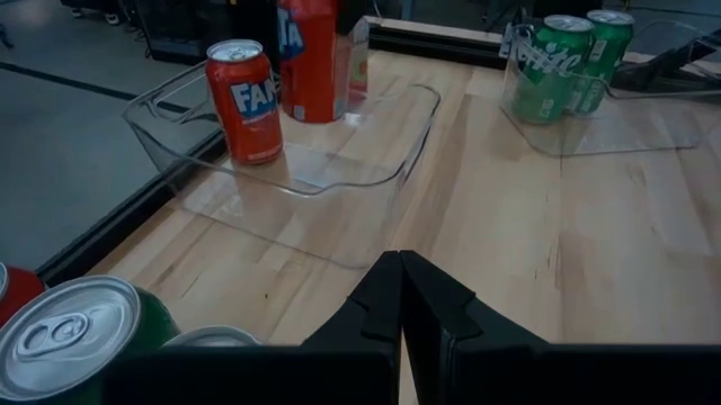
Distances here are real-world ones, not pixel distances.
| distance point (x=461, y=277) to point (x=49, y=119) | 105.1 inches |
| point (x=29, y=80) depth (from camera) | 96.4 inches |
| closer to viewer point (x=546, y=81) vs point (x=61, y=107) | Point (x=546, y=81) |
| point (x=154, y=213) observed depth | 14.6 inches |
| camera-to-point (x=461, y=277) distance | 12.5 inches |
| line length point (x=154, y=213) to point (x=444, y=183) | 12.1 inches |
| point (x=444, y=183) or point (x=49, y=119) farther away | Point (x=49, y=119) |
